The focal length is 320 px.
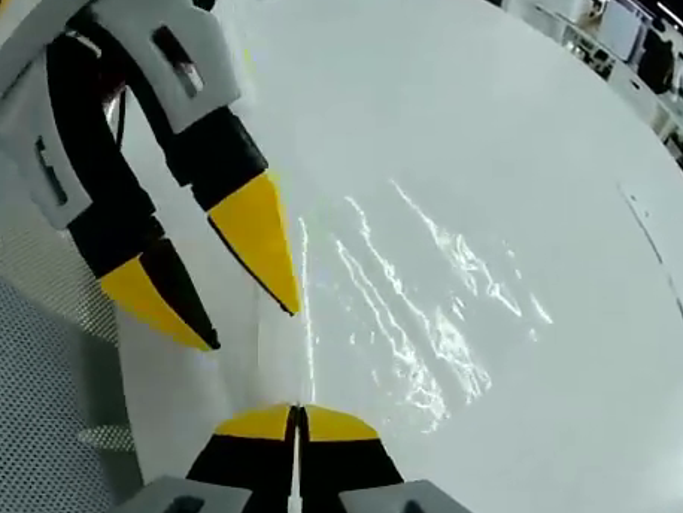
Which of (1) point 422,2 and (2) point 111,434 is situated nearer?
(2) point 111,434

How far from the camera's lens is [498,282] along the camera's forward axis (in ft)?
0.72

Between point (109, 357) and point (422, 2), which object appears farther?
point (422, 2)

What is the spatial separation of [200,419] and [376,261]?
0.501 ft

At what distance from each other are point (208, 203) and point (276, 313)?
113 millimetres

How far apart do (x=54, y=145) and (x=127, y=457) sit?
19.6 cm

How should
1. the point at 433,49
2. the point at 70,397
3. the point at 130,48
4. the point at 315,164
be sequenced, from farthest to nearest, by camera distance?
1. the point at 433,49
2. the point at 315,164
3. the point at 70,397
4. the point at 130,48

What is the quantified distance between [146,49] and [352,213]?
0.607 ft

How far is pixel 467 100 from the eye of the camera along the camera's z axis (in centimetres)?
35.0

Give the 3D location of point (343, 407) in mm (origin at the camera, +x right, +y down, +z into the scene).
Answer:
(4, 87, 168)

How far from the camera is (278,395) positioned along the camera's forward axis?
16.7 cm

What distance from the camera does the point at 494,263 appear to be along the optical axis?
228 mm

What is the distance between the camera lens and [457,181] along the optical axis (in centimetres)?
26.8

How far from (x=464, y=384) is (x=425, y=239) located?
107mm

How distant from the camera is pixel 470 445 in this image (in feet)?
0.53

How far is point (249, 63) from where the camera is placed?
1.168 feet

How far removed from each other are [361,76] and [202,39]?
0.33 m

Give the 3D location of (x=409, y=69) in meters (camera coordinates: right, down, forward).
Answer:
(0.103, -0.256, 0.377)

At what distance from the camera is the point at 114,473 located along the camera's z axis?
12.8cm

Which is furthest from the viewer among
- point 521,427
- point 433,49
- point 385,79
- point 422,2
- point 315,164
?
point 422,2

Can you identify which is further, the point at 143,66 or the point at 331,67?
the point at 331,67

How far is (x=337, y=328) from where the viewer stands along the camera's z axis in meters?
0.19

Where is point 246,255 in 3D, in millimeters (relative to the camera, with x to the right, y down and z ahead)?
(-32, 0, 103)
